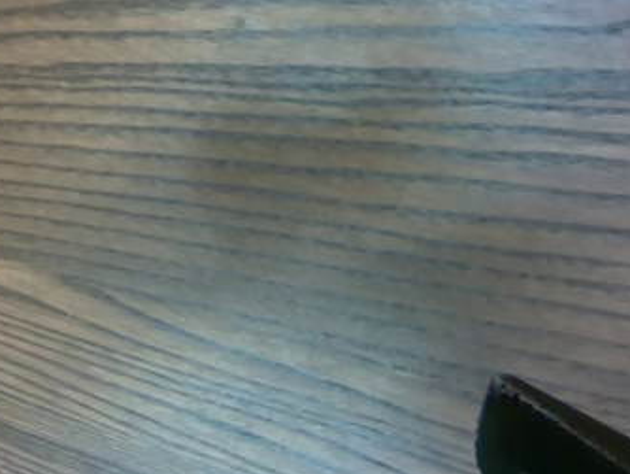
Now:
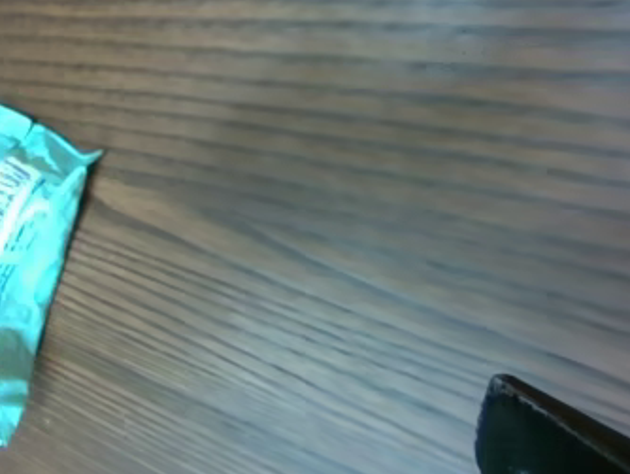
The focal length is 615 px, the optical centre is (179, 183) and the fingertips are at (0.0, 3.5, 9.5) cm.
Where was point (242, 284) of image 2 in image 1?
[99, 340]
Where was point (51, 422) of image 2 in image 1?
out of view
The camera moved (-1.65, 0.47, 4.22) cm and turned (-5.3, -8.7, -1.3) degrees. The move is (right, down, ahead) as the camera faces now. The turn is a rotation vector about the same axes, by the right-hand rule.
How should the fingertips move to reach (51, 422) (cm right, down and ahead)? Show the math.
In image 1: out of view, so can't triangulate
Depth ≈ 25.8 cm
Right of the camera = (x - centre x) · depth / focal length = (51 - 179) · 25.8 / 615 = -5.4 cm
Down from the camera = (y - centre y) · depth / focal length = (422 - 183) · 25.8 / 615 = 10.0 cm
Offset = (right, down, depth) - fingertips = (-5.4, 10.0, 25.8) - (0.0, 3.5, 9.5) = (-5.4, 6.5, 16.3) cm
Would closing now pinch that exact spot? no
